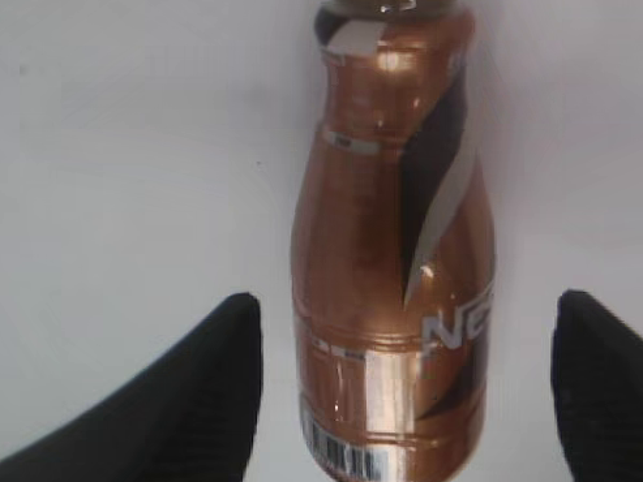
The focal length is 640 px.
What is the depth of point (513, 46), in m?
0.18
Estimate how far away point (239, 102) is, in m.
0.20
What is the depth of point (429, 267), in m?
0.15
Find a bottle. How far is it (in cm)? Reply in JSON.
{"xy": [393, 224], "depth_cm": 14.8}
